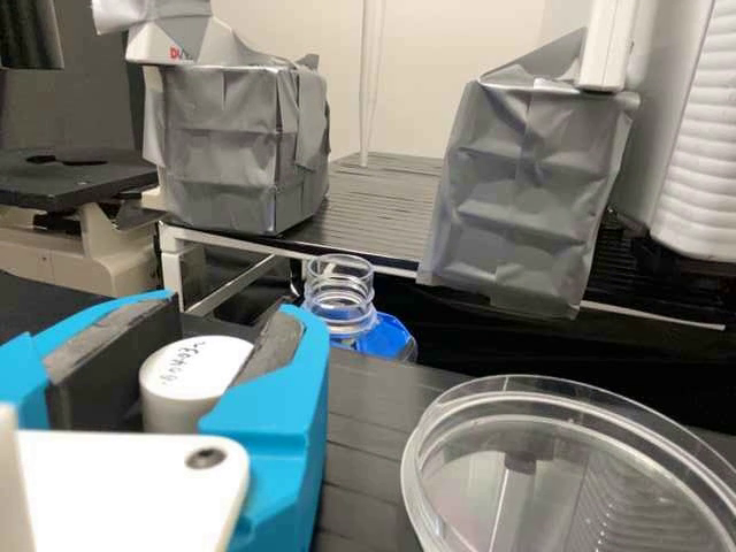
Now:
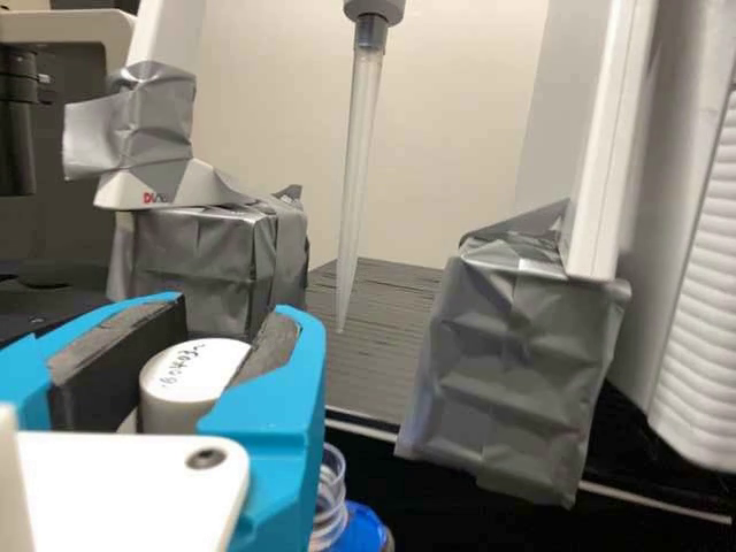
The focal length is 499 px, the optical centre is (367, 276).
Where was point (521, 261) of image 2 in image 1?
[536, 81]
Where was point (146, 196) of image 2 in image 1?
[173, 51]
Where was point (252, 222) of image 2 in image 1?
[275, 71]
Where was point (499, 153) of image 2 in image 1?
[520, 32]
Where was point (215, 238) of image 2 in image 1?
[241, 90]
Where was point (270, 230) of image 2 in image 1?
[292, 85]
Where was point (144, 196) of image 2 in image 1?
[170, 50]
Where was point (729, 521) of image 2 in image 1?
[723, 328]
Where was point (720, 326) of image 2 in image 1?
[721, 122]
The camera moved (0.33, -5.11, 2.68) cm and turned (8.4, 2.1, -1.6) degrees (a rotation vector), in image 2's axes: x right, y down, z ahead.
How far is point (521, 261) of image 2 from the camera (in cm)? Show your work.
Same point in image 1: (536, 81)
Lens distortion: small
With the camera's turn undone = (536, 81) rotated by (-8.4, -2.1, 1.6) degrees = (513, 167)
Shift in y = 167 - 261 = -94 px
Pixels from centre = 167 - 276 = -109 px
Depth = (focal length * move down - pixels from centre * move ahead) / shift = (499 * (-5.11) - (-109) * 2.68) / (-94) = (-2549.89 - (-292.12)) / (-94) = -2257.77 / (-94) = 24.0 cm
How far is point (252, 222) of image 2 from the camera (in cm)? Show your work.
Same point in image 1: (275, 71)
Lens distortion: small
With the camera's turn undone = (275, 71) rotated by (-8.4, -2.1, 1.6) degrees = (265, 149)
Shift in y = 149 - 222 = -73 px
Pixels from centre = 149 - 276 = -127 px
Depth = (focal length * move down - pixels from centre * move ahead) / shift = (499 * (-5.11) - (-127) * 2.68) / (-73) = (-2549.89 - (-340.36)) / (-73) = -2209.53 / (-73) = 30.3 cm
